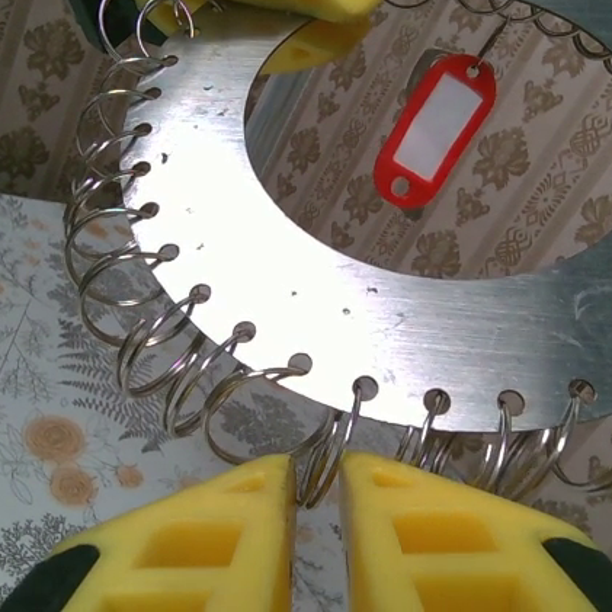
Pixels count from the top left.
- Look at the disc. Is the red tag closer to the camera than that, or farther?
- Farther.
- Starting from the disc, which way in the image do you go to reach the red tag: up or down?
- Up.
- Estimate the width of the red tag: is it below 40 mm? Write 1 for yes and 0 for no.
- 1
